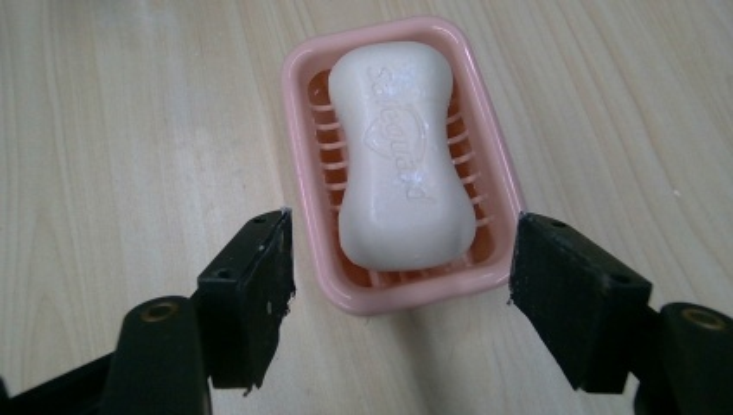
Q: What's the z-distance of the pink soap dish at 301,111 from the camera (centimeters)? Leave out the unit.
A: 15.9
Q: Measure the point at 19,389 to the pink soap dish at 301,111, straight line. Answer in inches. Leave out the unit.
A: 6.9
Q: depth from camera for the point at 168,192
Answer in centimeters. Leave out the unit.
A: 18.8
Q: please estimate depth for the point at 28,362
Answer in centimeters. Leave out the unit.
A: 17.0
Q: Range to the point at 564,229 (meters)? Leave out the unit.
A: 0.086
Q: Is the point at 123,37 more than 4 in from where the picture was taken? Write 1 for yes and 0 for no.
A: 1
